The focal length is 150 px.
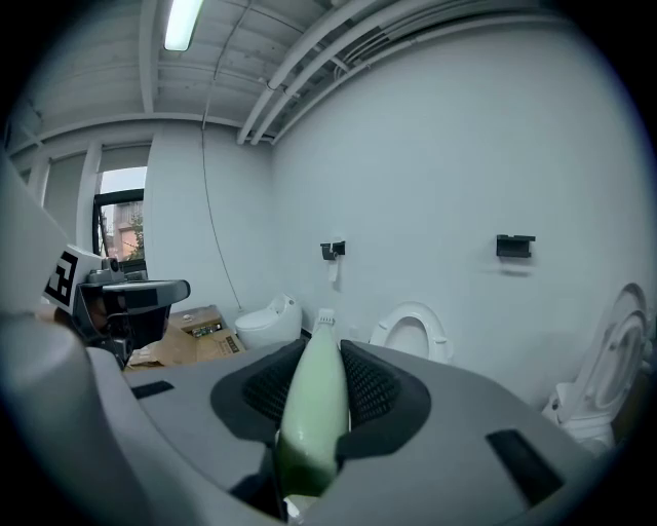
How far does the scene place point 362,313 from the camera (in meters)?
1.161

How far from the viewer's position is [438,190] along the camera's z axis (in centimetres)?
67.9

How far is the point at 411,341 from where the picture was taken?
1.997 feet

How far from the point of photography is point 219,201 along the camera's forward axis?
153.5cm

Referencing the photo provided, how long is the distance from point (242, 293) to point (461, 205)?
215.1 centimetres

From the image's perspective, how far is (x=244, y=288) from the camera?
177.2 cm

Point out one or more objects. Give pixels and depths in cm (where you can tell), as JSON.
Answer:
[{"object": "raised seat", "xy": [413, 332], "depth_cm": 60.8}, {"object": "green handle", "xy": [314, 397]}]

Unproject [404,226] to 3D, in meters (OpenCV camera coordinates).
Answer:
(0.476, -0.238, 0.853)

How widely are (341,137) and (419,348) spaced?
60.03 inches

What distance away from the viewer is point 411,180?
77.4cm

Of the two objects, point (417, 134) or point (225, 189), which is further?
point (225, 189)

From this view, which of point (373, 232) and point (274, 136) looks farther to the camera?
point (274, 136)

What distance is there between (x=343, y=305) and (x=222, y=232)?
156.0cm

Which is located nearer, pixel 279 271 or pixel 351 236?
pixel 351 236

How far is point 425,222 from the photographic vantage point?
2.508 ft

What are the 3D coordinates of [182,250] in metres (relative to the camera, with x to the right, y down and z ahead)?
(-1.537, -0.173, 1.311)

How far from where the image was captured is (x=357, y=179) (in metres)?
1.028

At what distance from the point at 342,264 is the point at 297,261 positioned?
637 mm
